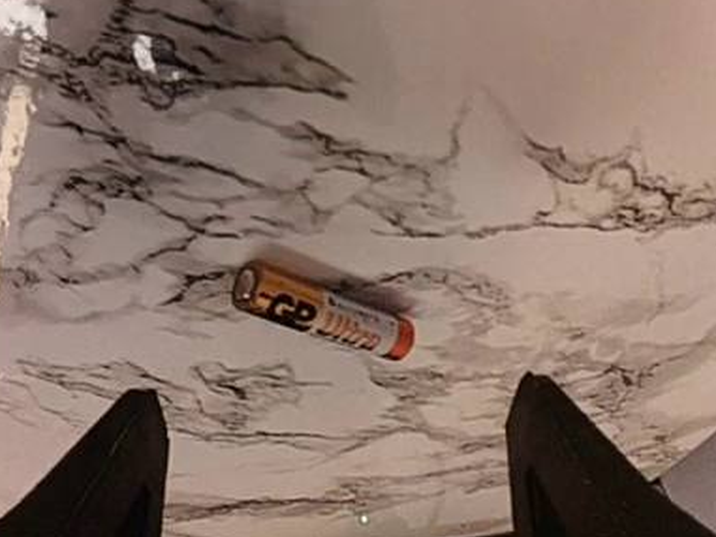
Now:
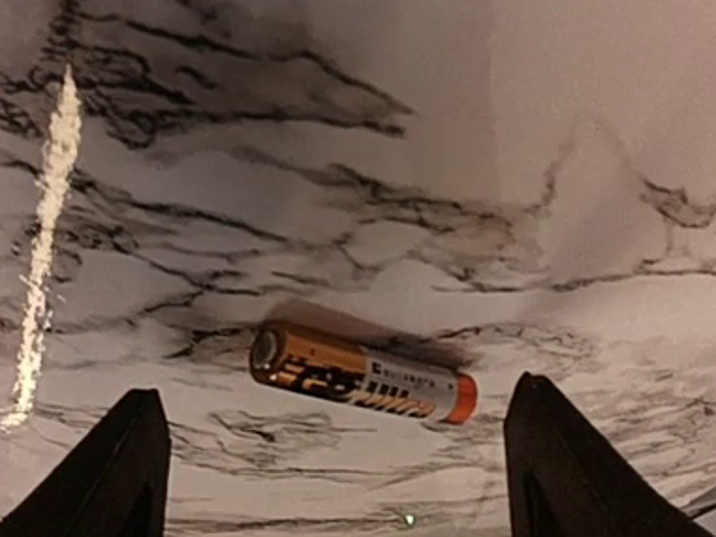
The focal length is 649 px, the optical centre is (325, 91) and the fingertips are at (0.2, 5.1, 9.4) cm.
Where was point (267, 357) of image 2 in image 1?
[247, 289]
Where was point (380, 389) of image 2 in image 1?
[336, 318]
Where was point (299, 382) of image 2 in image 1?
[272, 307]
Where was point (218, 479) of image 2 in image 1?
[194, 448]
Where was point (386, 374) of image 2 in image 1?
[340, 307]
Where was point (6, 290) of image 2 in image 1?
[37, 241]
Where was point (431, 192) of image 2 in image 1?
[368, 145]
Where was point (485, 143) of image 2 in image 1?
[405, 106]
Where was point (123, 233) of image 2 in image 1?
[141, 183]
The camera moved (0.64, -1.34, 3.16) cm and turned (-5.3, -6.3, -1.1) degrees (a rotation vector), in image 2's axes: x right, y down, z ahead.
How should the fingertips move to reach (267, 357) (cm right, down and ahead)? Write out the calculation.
Match in image 1: (247, 289)
Lens distortion: large, but it mostly cancels out here
With the camera's turn undone = (247, 289) rotated by (5.3, 6.3, 1.1) degrees = (317, 223)
Parallax in y = 223 − 357 = -134 px
Pixels from centre = 223 − 91 = 132 px
Depth = (focal length × move down − pixels from centre × move ahead) ÷ parallax = (649 × (-1.34) − 132 × 3.16) ÷ (-134) = (-869.66 − 417.12) ÷ (-134) = -1286.78 ÷ (-134) = 9.6 cm
Right of the camera ≈ -0.9 cm
Down from the camera ≈ 4.2 cm
From the fingertips = (right, down, depth) − fingertips = (-0.9, 4.2, 9.6) − (0.2, 5.1, 9.4) = (-1.1, -0.9, 0.2) cm
Would the fingertips close on that exact spot? maybe
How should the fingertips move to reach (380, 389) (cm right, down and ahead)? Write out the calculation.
Match in image 1: (336, 318)
Lens distortion: too large to triangulate
Estimated depth ≈ 9.6 cm
Right of the camera ≈ 0.9 cm
Down from the camera ≈ 4.8 cm
From the fingertips = (right, down, depth) − fingertips = (0.9, 4.8, 9.6) − (0.2, 5.1, 9.4) = (0.7, -0.3, 0.2) cm
Would the fingertips close on that exact spot? yes
